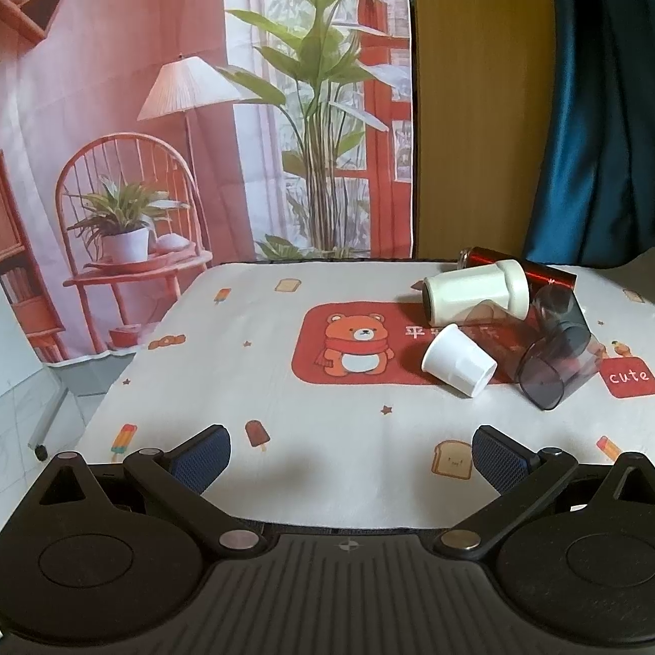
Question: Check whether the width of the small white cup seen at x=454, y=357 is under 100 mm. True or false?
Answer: true

